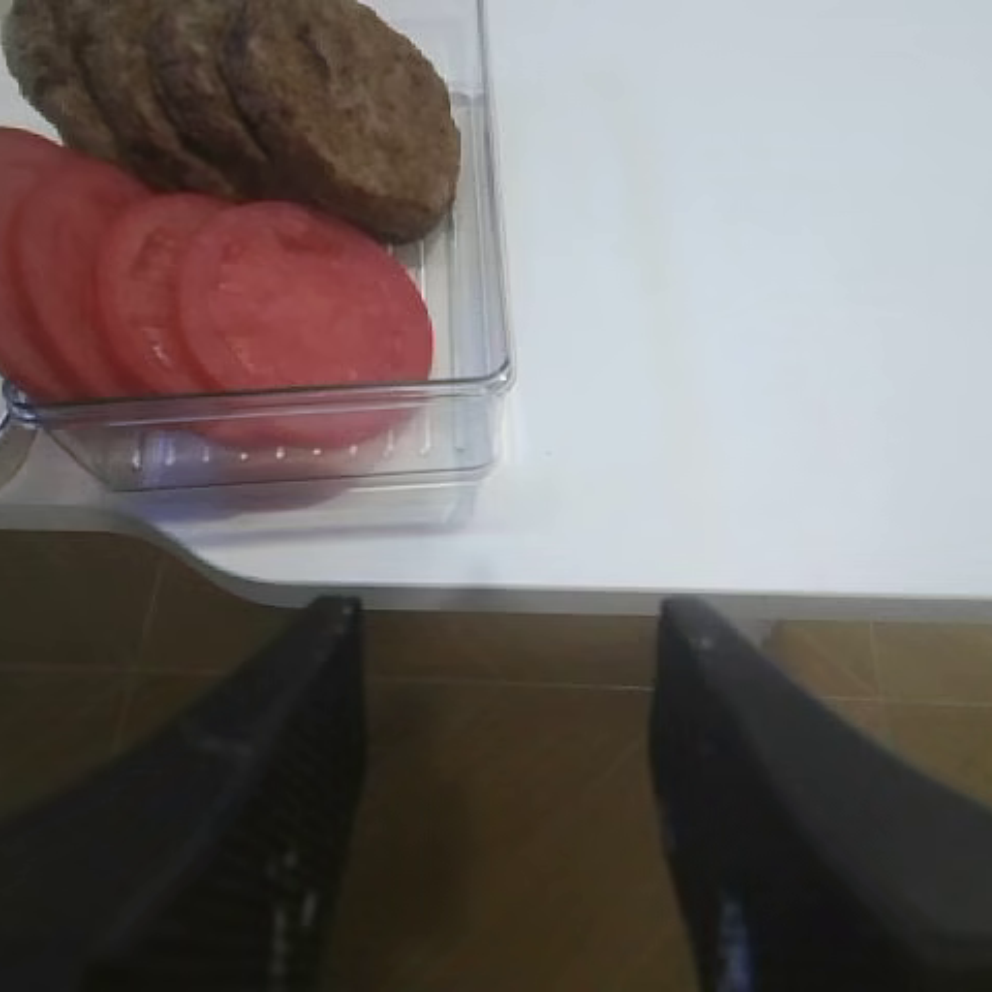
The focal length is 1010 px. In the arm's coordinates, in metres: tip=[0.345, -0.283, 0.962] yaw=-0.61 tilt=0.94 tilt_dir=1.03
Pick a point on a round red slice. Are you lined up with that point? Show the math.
Round red slice: pixel (145, 242)
Going straight down, the gripper lands at: (556, 883)
Gap right in the picture ≈ -0.113 m
Gap up in the picture ≈ 0.163 m
Picture right, in the arm's axes = (cos(yaw), sin(yaw)) = (cos(-0.61), sin(-0.61)) = (0.820, -0.573)
Picture up, in the arm's axes = (-sin(yaw), cos(yaw)) = (0.573, 0.820)
Move = gap right × picture right + gap up × picture up = -0.113 × (0.820, -0.573) + 0.163 × (0.573, 0.820) = (0.001, 0.198) m
Goal = tip + move = (0.345, -0.283) + (0.001, 0.198) = (0.346, -0.085) m
Distance to move = √(0.001² + 0.198²) = 0.198 m
Lined up (within 0.02 m)? 0.198 ≥ 0.02, so no
